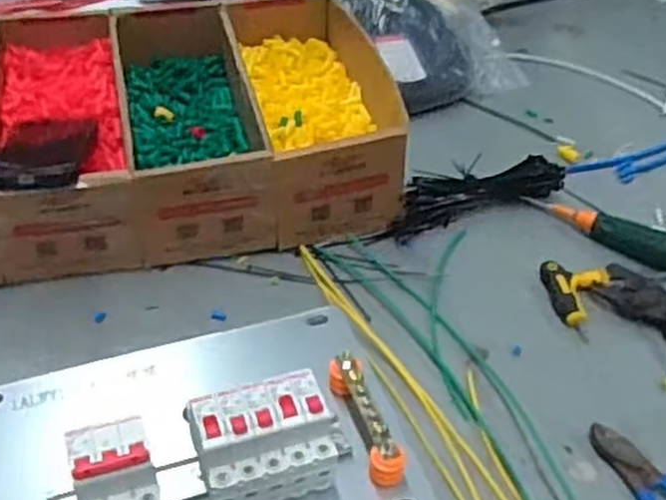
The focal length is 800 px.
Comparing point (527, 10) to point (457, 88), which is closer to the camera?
point (457, 88)

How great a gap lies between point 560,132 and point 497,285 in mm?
288

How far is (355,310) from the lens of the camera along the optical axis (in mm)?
723

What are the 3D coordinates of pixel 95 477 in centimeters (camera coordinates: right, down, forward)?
(-14.8, 14.2, 48.7)

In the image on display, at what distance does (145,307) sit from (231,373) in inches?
4.87

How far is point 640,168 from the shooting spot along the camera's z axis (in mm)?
926

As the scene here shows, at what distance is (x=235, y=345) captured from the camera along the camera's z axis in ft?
2.19

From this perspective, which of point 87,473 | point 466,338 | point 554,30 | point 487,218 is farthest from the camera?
point 554,30

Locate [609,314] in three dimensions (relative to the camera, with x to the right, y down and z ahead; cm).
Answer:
(24.9, 5.9, 74.4)

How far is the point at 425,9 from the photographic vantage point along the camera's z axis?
40.41 inches

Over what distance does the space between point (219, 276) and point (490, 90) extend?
46.6 cm

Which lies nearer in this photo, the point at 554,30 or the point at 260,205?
the point at 260,205

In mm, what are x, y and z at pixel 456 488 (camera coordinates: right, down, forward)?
(90, 175, 595)

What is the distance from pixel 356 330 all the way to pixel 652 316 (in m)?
0.27

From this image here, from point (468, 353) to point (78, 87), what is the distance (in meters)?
0.49

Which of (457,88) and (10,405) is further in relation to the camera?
(457,88)

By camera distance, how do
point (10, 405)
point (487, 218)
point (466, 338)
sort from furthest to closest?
point (487, 218), point (466, 338), point (10, 405)

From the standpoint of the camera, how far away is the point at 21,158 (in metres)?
0.96

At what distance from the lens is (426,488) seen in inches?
23.06

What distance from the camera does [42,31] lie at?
89.1 centimetres

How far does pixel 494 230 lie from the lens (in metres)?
0.82

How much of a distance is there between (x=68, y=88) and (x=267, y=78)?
0.22m

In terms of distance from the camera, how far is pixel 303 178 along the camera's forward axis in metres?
0.73
